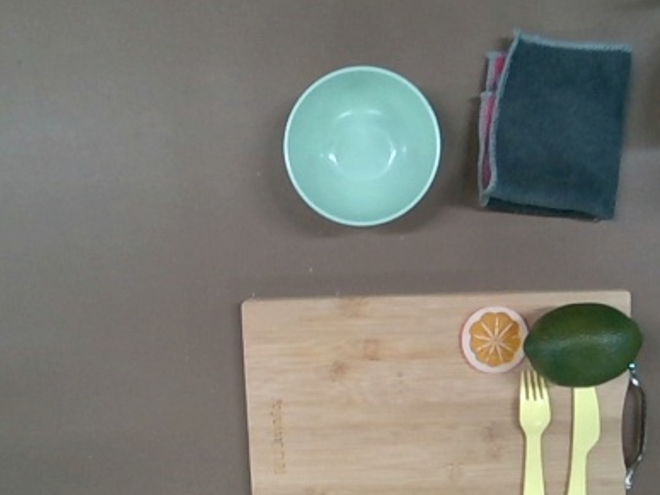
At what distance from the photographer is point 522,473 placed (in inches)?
21.95

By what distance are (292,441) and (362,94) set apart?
0.299 metres

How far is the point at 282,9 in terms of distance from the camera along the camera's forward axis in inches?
22.23

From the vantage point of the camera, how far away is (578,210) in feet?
1.749

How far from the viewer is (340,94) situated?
53.1 cm

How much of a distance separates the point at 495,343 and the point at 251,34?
331 millimetres

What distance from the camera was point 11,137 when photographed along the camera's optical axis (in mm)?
587

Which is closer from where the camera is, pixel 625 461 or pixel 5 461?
pixel 625 461

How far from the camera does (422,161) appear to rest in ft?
1.722

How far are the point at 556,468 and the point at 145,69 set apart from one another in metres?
0.492

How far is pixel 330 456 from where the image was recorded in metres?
0.570

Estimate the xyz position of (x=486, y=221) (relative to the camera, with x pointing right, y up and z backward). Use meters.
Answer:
(0.134, 0.022, -0.562)

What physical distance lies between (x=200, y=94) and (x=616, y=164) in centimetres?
35.2

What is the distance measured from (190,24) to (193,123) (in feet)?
0.268

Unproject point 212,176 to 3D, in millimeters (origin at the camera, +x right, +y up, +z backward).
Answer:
(-101, 60, -577)

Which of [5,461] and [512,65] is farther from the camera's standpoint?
[5,461]

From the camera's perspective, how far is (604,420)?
0.550 metres

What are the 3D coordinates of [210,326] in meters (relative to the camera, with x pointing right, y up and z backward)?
(-0.105, -0.071, -0.584)

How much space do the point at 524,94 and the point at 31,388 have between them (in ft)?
1.644

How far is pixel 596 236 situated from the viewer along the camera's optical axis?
0.556 metres
